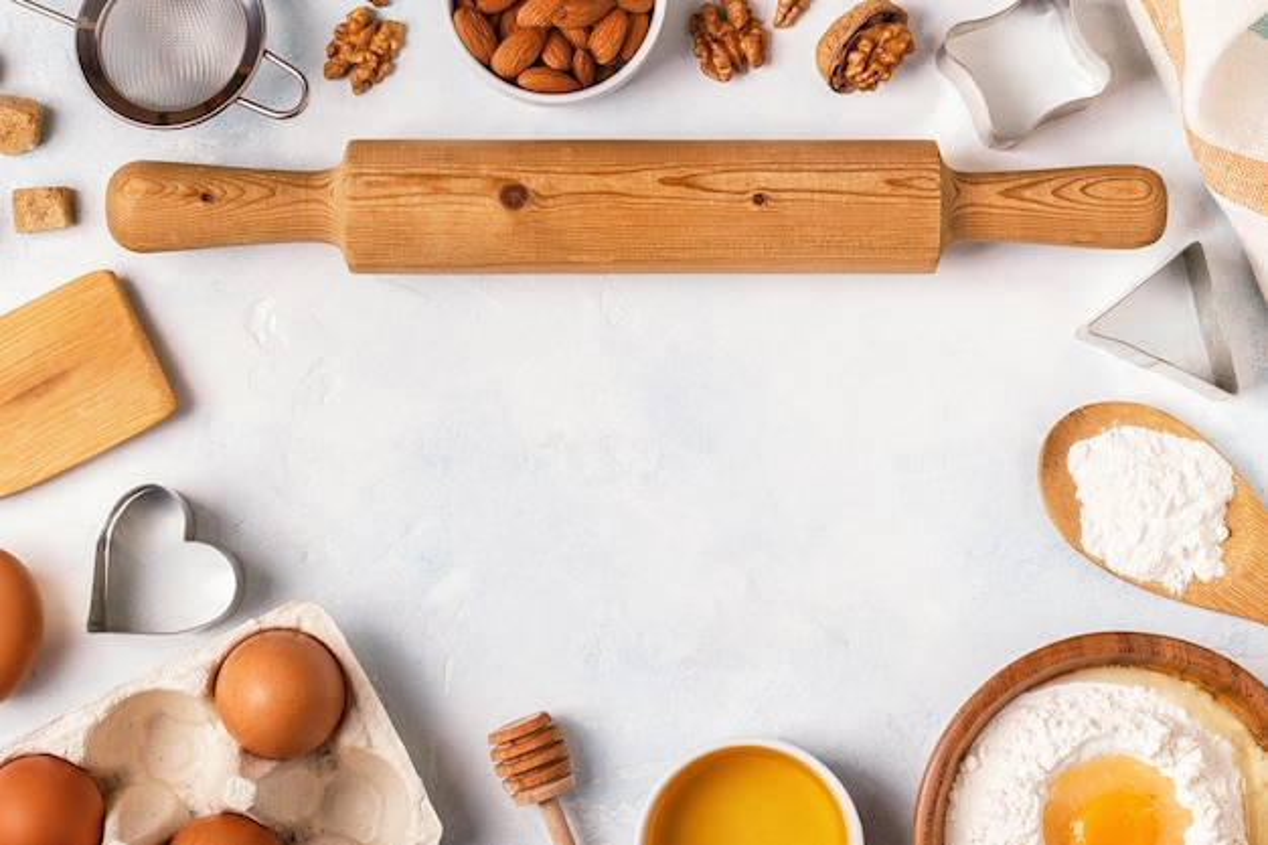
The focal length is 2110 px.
Estimate the distance between the camera and the heart-shaped cookie cutter seen at (150, 584). 78.4 centimeters
Depth of the triangle cookie cutter seen at (1159, 339) from the viewer? 78.7 centimeters
What is the distance between the camera and the brown egg seen at (280, 694)? 72.9 centimeters
How far is the wooden rolling pin seen at (632, 205) away from the brown egg seen at (280, 694)? 21.1 centimeters
How far is it from the rolling pin handle seen at (217, 207) over to the triangle cookie cutter seen at (1159, 339)? 35.0 centimeters
Between the heart-shaped cookie cutter seen at (150, 584) and pixel (574, 373), how far is it? 17.6 centimeters
Looking at this photo, what's the depth of pixel (456, 533)? 78.6 centimeters
